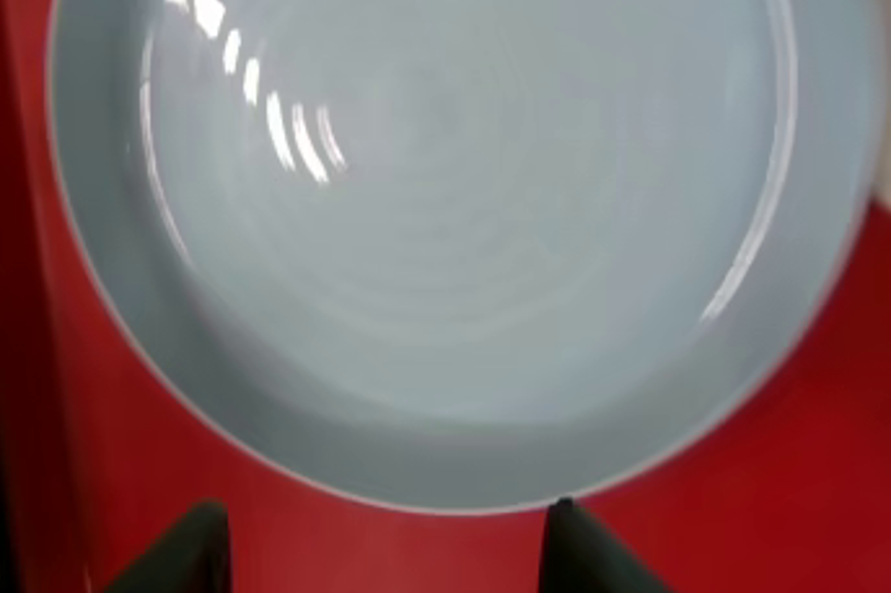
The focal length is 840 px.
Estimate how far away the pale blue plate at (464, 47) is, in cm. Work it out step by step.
Real span: about 18.9 cm
Opposite edges: (55, 138), (876, 138)
Span in pixels = 876 - 55 = 821 px
Distance from the camera = focal length * real span / span in pixels = 840 * 18.9 / 821 = 19.3 cm
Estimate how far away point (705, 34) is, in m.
0.170
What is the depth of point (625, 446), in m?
0.186
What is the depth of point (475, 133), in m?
0.192
